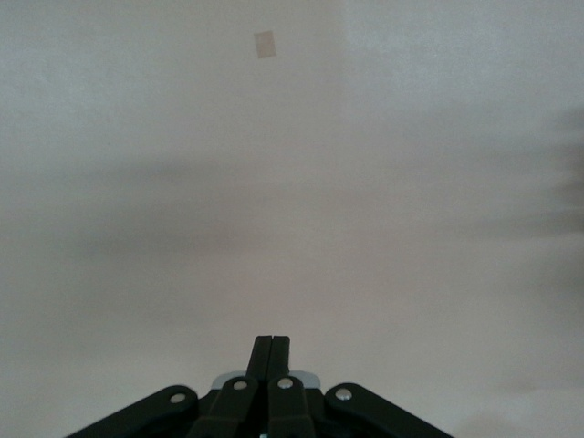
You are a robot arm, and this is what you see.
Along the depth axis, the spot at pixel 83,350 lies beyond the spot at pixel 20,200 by 85mm.
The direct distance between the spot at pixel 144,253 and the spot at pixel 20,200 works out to 188mm.
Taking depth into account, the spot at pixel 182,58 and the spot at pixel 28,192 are 296mm apart.
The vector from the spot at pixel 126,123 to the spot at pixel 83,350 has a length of 392mm.
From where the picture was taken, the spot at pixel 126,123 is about 474mm away.
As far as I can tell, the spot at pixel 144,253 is 535mm from the camera.
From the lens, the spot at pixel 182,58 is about 448mm away.
